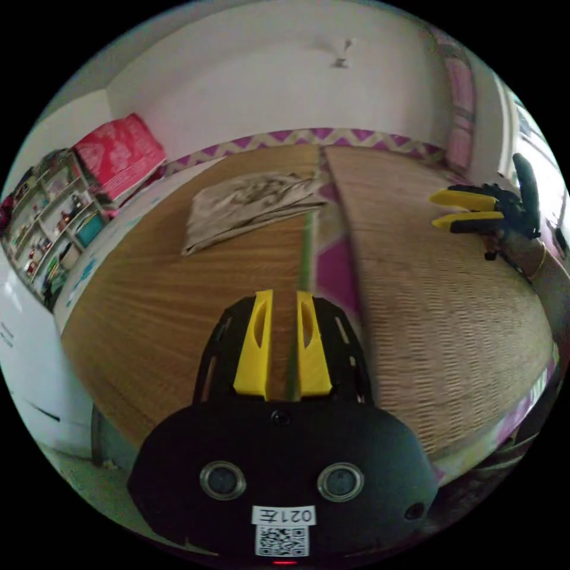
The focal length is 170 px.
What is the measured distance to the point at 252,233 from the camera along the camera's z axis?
40.7cm

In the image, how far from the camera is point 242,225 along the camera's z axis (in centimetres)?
41.5

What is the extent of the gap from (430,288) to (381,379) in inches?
8.77

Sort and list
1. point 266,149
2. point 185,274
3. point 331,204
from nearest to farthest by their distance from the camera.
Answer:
point 185,274, point 331,204, point 266,149

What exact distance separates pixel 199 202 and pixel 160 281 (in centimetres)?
30.8

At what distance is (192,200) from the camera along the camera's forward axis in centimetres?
63.6

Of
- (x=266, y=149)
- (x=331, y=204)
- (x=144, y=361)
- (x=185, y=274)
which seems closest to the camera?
(x=144, y=361)

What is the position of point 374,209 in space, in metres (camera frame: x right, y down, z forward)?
(0.274, -0.257, 0.456)

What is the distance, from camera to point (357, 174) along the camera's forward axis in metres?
0.645

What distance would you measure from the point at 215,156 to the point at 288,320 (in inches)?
73.56

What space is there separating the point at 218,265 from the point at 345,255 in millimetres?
291

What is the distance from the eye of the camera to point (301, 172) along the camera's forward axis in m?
0.668

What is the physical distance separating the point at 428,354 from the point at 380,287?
0.496 ft

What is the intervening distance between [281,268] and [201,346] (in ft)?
0.693

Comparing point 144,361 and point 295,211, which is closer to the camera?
point 144,361

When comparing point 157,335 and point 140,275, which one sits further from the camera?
point 140,275

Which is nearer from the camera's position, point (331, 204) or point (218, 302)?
point (218, 302)

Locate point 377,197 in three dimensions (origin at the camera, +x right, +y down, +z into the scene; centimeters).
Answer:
(32.6, -33.7, 50.4)

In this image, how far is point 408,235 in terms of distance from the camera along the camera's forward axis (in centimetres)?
37.6

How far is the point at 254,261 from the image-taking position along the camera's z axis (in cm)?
35.2

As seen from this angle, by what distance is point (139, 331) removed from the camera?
0.284 m

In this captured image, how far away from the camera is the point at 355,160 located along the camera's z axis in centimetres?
81.7

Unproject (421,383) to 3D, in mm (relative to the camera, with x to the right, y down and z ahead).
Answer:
(207, 146, 187)
